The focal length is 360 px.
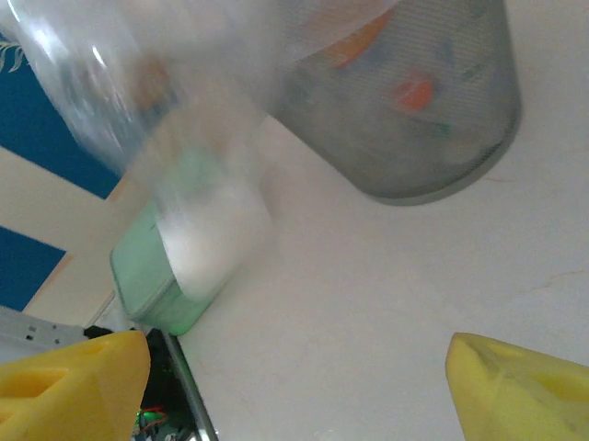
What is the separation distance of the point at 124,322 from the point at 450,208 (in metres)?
0.596

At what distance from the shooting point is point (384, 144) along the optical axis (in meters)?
0.328

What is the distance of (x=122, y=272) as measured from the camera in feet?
1.892

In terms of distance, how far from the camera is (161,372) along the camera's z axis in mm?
518

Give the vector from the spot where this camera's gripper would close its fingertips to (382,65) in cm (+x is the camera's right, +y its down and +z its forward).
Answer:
(6.3, -14.5, 16.5)

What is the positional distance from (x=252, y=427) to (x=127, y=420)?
0.364m

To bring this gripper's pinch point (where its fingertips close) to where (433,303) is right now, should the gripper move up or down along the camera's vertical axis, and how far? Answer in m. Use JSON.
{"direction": "down", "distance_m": 0.045}

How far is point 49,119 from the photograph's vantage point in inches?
22.57

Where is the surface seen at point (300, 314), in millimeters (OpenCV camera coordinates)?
(9, 112, 431)

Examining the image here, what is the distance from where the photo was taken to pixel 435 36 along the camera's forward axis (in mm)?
256

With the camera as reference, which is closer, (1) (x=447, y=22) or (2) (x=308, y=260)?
(1) (x=447, y=22)

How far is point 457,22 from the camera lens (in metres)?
0.256

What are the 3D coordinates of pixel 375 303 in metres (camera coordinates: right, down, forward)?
(0.087, 0.087, 0.377)

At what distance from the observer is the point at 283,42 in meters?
0.238

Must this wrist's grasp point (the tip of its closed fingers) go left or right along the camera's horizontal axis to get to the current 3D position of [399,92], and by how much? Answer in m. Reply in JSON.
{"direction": "right", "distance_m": 0.082}

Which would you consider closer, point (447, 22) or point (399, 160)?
point (447, 22)

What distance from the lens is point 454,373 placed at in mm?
91

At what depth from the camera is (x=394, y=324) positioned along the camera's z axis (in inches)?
13.93

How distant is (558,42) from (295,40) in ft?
1.083

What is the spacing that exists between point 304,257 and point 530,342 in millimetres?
261

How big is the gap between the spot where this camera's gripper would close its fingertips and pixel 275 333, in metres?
0.364

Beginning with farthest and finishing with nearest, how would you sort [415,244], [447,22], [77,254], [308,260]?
[77,254]
[308,260]
[415,244]
[447,22]

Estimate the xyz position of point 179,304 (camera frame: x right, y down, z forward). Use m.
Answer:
(-0.160, 0.119, 0.512)

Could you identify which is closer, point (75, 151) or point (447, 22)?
point (447, 22)

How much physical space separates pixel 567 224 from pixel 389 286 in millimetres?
164

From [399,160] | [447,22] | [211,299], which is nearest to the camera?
[447,22]

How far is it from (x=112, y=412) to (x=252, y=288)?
43.0 centimetres
